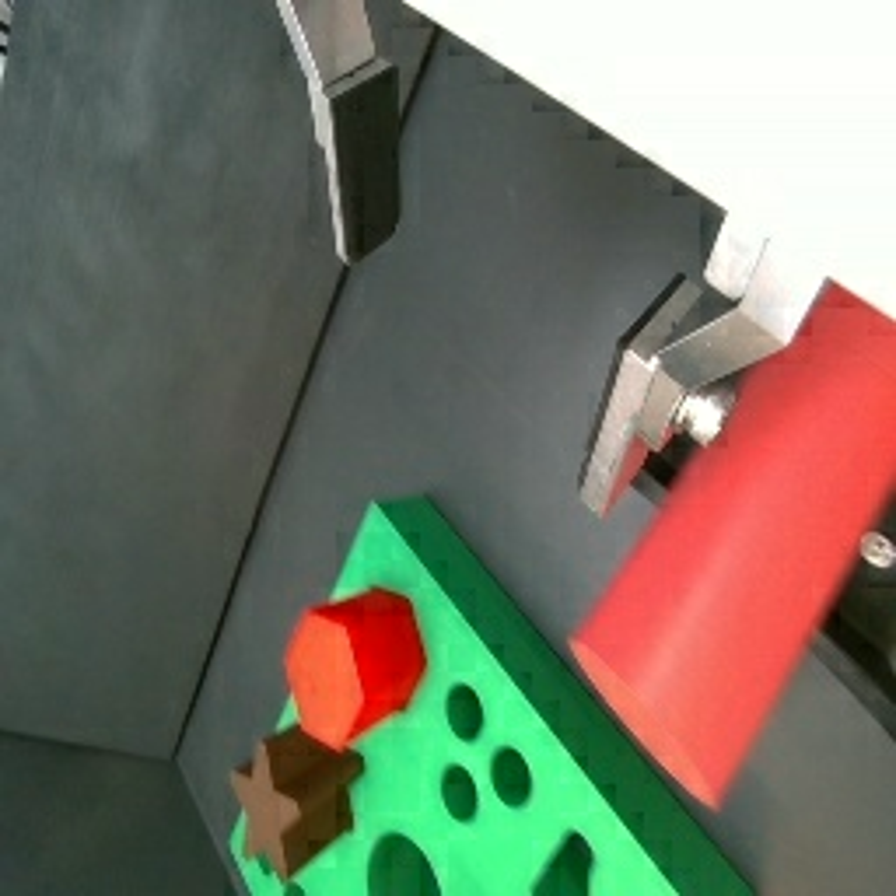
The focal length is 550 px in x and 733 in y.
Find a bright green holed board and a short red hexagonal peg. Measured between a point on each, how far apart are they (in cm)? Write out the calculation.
Bright green holed board: at (502, 775), depth ≈ 27.4 cm
Short red hexagonal peg: at (351, 663), depth ≈ 24.9 cm
Difference in the image plane ≈ 8.7 cm
Depth difference = 27.4 - 24.9 = 2.5 cm
Total distance = √(difference in the image plane² + depth difference²) = √(8.7² + 2.5²) = 9.1 cm
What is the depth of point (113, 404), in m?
0.379
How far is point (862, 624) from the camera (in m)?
0.221
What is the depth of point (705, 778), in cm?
15.4
